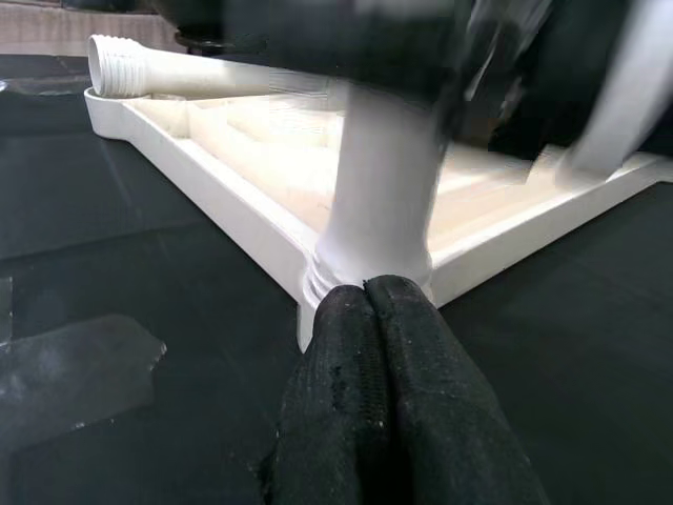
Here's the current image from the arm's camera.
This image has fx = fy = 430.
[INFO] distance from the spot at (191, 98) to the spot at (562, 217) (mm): 302
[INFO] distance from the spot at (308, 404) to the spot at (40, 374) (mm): 149
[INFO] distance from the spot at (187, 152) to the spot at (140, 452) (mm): 177
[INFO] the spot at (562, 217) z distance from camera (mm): 270
